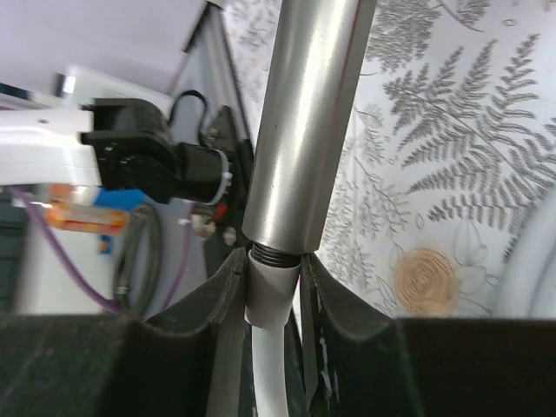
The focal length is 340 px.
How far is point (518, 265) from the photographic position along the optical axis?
160 mm

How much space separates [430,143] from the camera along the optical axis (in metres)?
0.21

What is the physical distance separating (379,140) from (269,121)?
141mm

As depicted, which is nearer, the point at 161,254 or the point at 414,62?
the point at 414,62

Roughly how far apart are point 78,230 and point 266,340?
0.69 metres

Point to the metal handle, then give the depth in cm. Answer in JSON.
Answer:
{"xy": [308, 122], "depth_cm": 11.2}

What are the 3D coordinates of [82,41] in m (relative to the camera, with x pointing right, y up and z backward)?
(-0.307, 0.268, -0.529)

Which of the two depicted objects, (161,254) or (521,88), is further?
(161,254)

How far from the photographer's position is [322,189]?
0.398ft

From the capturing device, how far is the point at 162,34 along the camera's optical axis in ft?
1.85

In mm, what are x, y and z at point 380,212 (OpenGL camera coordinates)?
(68, 0, -227)

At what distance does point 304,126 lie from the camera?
0.370ft

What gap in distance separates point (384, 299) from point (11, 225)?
2351 mm

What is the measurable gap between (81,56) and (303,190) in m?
0.59

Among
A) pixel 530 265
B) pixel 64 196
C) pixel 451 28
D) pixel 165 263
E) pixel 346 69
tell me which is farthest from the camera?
pixel 64 196

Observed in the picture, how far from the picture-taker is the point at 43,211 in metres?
0.64

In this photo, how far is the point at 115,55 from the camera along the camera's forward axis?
0.57 m

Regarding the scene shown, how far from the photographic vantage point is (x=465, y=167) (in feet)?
0.61
